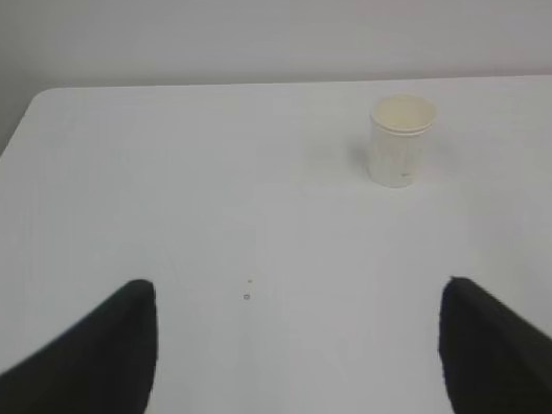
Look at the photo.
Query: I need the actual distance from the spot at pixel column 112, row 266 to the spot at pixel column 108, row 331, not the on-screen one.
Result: 437 mm.
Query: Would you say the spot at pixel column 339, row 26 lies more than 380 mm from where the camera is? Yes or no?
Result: Yes.
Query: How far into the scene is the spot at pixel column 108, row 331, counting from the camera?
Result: 95 mm.
